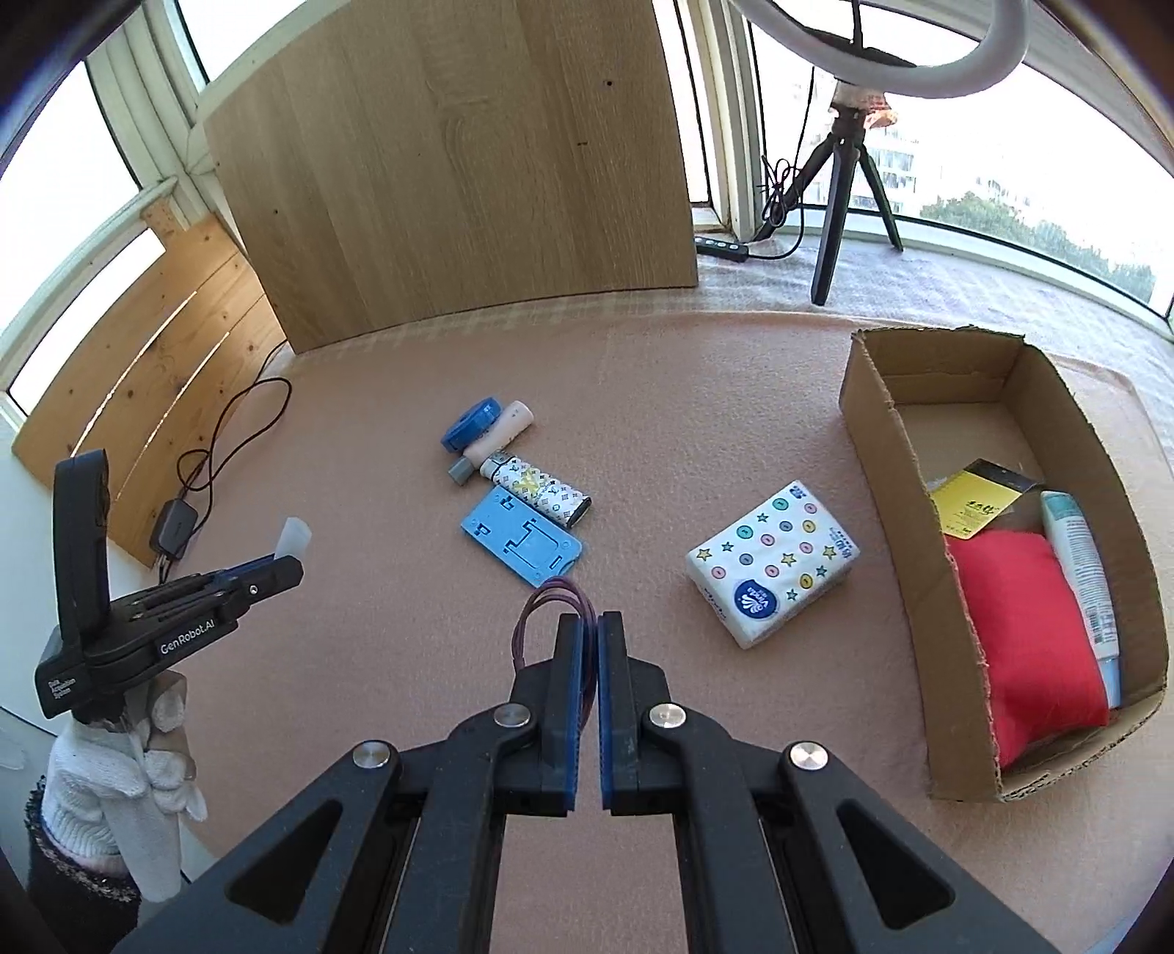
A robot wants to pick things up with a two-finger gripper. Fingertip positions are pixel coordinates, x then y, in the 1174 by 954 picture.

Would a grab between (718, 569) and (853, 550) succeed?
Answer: No

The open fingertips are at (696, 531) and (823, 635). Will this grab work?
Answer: Yes

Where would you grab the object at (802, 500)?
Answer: [[740, 506], [816, 636]]

